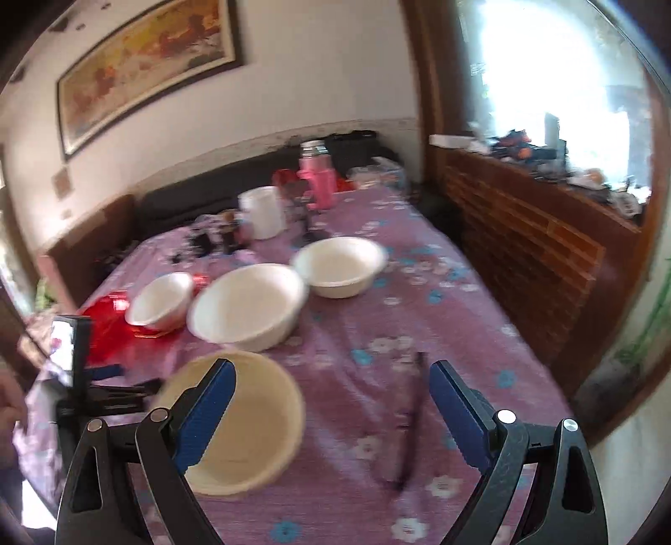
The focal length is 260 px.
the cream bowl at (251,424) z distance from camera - 22.0 centimeters
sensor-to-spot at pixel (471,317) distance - 28.1 centimeters
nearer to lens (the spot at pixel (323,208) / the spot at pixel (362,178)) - the spot at pixel (323,208)
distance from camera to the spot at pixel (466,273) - 34.7 centimeters
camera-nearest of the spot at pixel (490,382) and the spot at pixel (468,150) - the spot at pixel (490,382)
